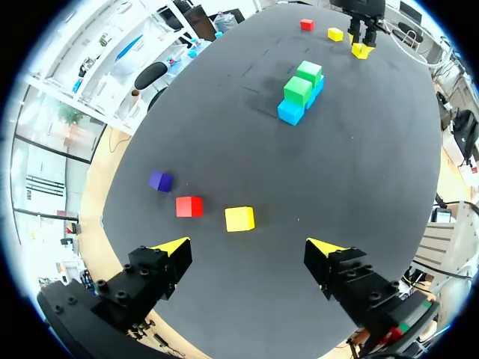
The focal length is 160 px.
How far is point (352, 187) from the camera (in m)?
0.186
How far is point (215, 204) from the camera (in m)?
0.238
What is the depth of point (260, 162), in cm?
23.0
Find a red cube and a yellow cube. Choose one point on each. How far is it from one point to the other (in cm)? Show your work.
Red cube: at (190, 206), depth ≈ 21.6 cm
Yellow cube: at (240, 218), depth ≈ 19.3 cm
Difference across the image ≈ 7.4 cm
Depth difference = 21.6 − 19.3 = 2.3 cm
Total distance = √(difference across the image² + depth difference²) = √(7.4² + 2.3²) = 7.7 cm
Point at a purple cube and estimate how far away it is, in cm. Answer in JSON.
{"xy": [159, 181], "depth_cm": 24.2}
